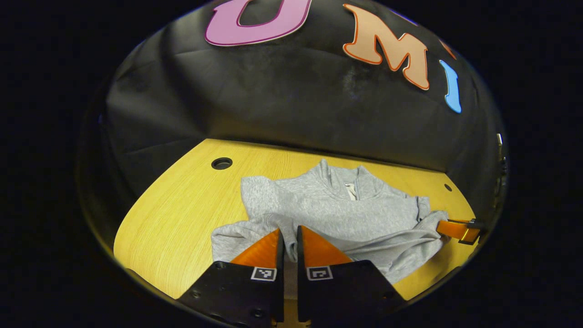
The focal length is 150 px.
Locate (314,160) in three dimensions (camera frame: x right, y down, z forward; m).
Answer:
(0.061, -0.022, 0.370)

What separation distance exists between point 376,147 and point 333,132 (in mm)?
145

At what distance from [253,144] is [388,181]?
0.39m

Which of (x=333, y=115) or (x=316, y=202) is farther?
(x=333, y=115)

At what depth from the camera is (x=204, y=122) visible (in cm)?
35.7

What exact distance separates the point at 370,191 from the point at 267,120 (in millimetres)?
307

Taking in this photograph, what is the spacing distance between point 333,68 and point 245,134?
0.985 ft

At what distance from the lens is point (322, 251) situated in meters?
0.09

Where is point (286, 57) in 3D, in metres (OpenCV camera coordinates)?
(-0.011, -0.284, 0.241)

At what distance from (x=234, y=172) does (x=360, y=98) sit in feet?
1.17

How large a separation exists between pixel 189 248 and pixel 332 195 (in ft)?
0.80

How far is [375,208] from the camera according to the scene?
218 millimetres

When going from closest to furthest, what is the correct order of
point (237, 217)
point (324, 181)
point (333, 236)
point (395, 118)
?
point (333, 236)
point (237, 217)
point (324, 181)
point (395, 118)

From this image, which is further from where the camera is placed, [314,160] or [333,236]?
[314,160]

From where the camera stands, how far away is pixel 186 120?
13.37 inches

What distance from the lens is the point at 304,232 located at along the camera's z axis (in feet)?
0.39

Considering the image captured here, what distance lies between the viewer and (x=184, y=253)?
0.12 meters

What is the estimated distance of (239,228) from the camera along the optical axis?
0.478 feet

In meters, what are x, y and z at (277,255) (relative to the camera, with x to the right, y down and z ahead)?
(-0.009, 0.068, 0.083)

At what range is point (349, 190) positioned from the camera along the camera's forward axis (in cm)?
27.2

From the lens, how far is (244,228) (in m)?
0.15

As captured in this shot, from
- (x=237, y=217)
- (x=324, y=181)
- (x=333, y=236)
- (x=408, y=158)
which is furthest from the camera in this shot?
(x=408, y=158)

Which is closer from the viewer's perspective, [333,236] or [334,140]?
[333,236]
